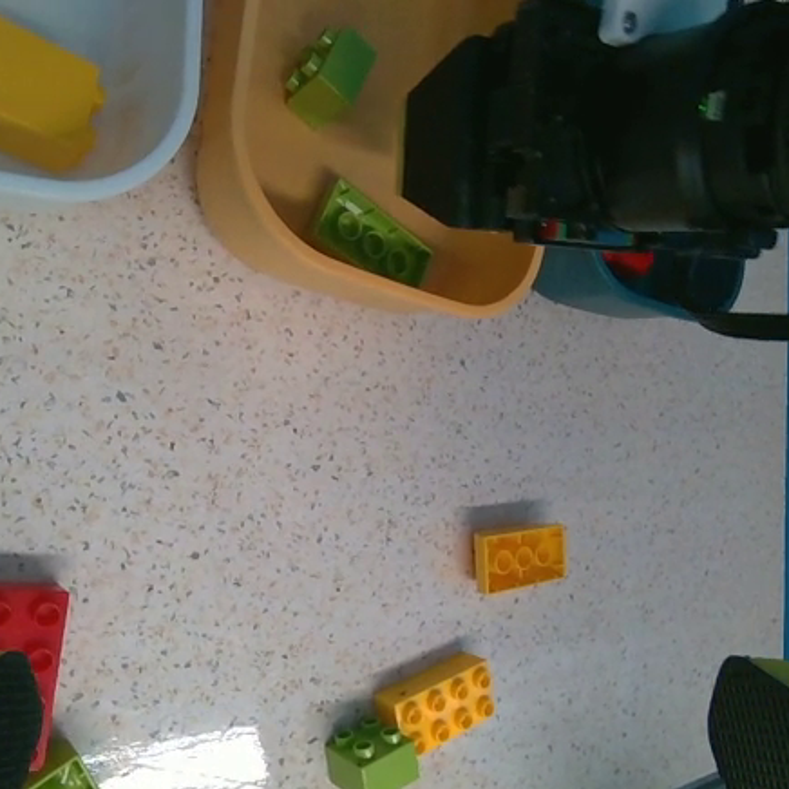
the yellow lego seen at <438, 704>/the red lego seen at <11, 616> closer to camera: the red lego
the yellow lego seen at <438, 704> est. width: 3.4cm
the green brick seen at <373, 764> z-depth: 31.7cm
